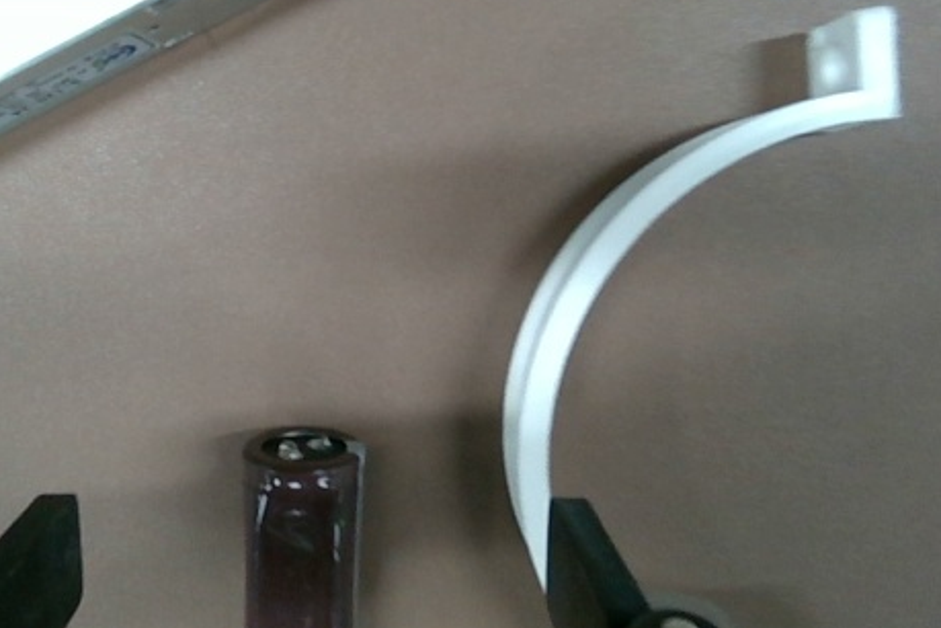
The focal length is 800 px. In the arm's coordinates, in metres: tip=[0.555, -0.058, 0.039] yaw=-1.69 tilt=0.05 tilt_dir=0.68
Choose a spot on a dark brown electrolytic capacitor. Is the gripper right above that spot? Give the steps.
Dark brown electrolytic capacitor: pixel (304, 468)
Where the gripper would land: (323, 500)
Offset right in the image ≈ -0.005 m
Offset up in the image ≈ 0.007 m
Image right, in the arm's axes = (cos(yaw), sin(yaw)) = (cos(-1.69), sin(-1.69)) = (-0.119, -0.993)
Image up, in the arm's axes = (-sin(yaw), cos(yaw)) = (0.993, -0.119)
Move = offset right · image right + offset up · image up = -0.005 · (-0.119, -0.993) + 0.007 · (0.993, -0.119) = (0.008, 0.004) m
Goal = tip + move = (0.555, -0.058) + (0.008, 0.004) = (0.563, -0.054) m
Length of the move = √(0.008² + 0.004²) = 0.009 m
Lined up (within 0.02 m)? 0.009 < 0.02, so yes
